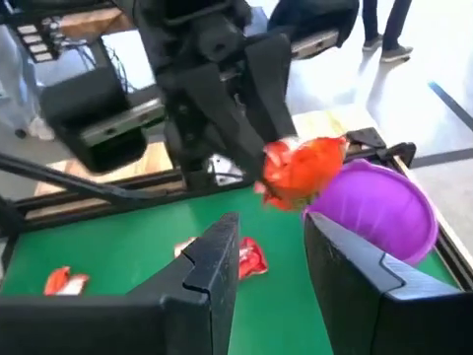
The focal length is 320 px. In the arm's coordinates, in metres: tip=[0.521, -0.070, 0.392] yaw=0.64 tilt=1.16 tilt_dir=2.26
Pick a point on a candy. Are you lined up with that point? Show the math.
Candy: at (301, 167)
Spot straight below the gripper: below the image
Offset right in the image ~ 0.010 m
Offset up in the image ~ 0.037 m
Image right, in the arm's axes = (cos(yaw), sin(yaw)) = (cos(0.64), sin(0.64)) = (0.802, 0.597)
Image up, in the arm's axes = (-sin(yaw), cos(yaw)) = (-0.597, 0.802)
Move = offset right * image right + offset up * image up = 0.010 * (0.802, 0.597) + 0.037 * (-0.597, 0.802) = (-0.014, 0.036) m
Goal = tip + move = (0.521, -0.070) + (-0.014, 0.036) = (0.507, -0.034) m
Distance to move = sqrt((-0.014)**2 + 0.036**2) = 0.039 m
Lined up (within 0.02 m)? 0.039 >= 0.02, so no
